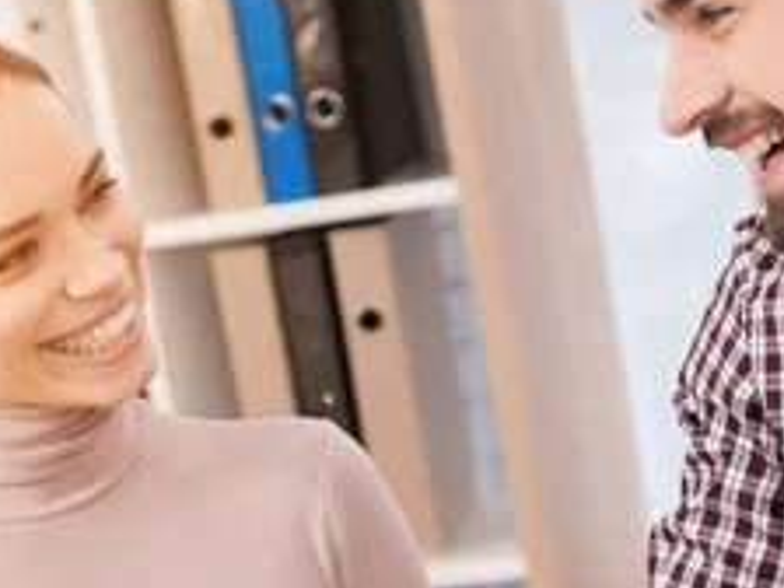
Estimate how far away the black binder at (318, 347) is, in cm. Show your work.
Opposite edges: (302, 231), (338, 426)
Actual size ≈ 21.0 cm
Apparent size = √((338 − 302)² + (426 − 231)²) = 198 px
Focal length ≈ 2620 px
Depth = focal length × actual size / apparent size = 2620 × 21.0 / 198 = 277.9 cm
